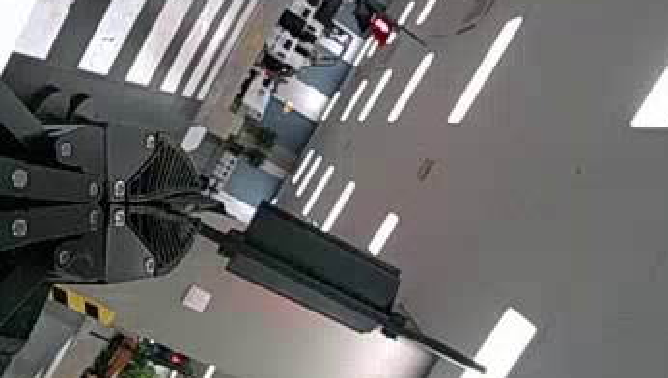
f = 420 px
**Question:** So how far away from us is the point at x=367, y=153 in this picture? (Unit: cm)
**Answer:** around 701.3 cm

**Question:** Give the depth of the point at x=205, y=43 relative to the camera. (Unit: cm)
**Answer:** around 450.6 cm

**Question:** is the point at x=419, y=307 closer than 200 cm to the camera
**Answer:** no

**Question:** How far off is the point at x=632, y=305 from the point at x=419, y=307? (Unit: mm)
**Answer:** around 1636 mm

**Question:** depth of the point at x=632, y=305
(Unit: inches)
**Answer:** around 68.2 in

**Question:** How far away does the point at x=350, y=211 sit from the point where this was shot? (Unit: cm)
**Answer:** around 617.7 cm

